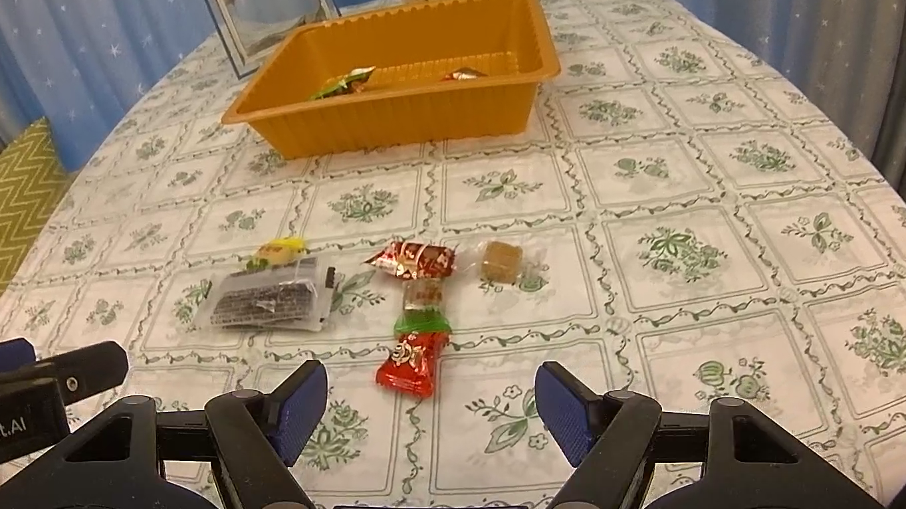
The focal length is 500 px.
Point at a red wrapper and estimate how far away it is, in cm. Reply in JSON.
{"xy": [415, 259], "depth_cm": 27.7}
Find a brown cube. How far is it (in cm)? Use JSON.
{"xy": [500, 259], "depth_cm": 27.1}
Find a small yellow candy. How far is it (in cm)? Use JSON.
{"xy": [280, 251], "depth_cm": 31.6}
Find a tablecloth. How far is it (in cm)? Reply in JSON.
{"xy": [698, 191], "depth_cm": 29.2}
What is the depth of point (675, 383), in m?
0.205
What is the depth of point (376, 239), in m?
0.323
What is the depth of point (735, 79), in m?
0.391
